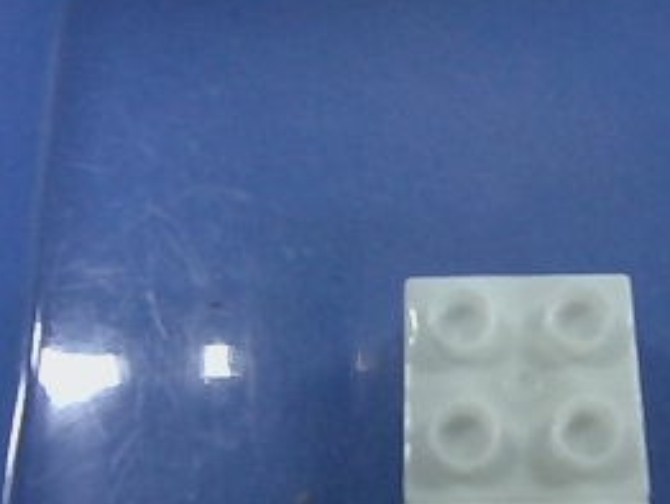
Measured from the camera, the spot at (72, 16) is 218 mm away.
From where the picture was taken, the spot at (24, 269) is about 195 mm away.
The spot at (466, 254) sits 191 mm from the camera.
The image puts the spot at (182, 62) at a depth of 212 mm.
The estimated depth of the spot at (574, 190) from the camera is 194 mm.
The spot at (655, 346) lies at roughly 181 mm from the camera.
